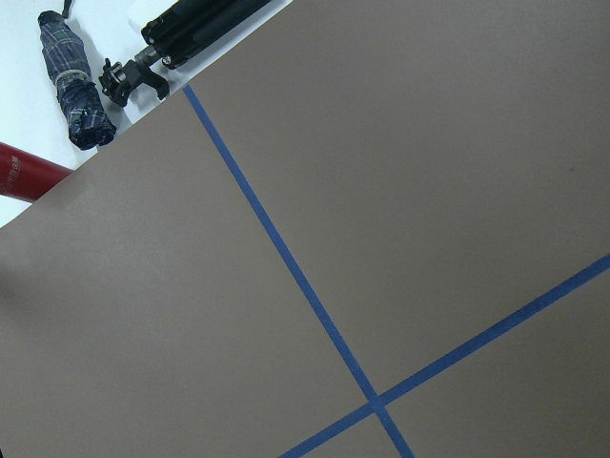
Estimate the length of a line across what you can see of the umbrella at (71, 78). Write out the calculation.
Actual size ≈ 5.1 cm
Endpoints: (55, 85), (89, 72)
Size in pixels = √((89 - 55)² + (85 - 72)²) = 36 px
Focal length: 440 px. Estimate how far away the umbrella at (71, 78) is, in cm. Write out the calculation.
Distance = focal length × actual size / size in pixels = 440 × 5.1 / 36 = 62.3 cm
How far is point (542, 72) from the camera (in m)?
0.408
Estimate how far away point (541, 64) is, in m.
0.409
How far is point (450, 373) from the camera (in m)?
0.388
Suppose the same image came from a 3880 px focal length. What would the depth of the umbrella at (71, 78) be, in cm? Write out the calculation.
Distance = focal length × actual size / size in pixels = 3880 × 5.1 / 36 = 549.7 cm
